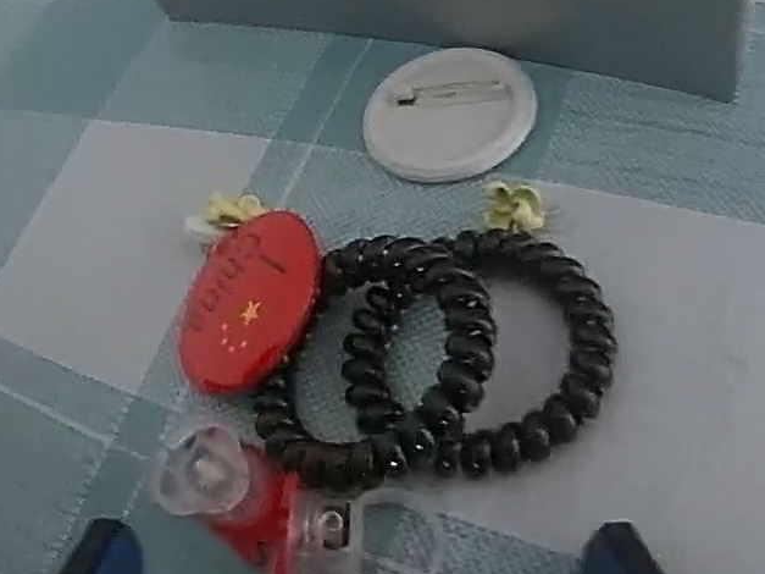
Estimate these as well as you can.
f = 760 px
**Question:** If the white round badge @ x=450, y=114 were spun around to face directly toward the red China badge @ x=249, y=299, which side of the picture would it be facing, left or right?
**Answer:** left

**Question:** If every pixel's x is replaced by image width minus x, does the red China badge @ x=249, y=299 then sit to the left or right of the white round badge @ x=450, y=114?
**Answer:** right

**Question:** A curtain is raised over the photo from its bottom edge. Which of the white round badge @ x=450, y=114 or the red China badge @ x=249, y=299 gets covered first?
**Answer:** the red China badge

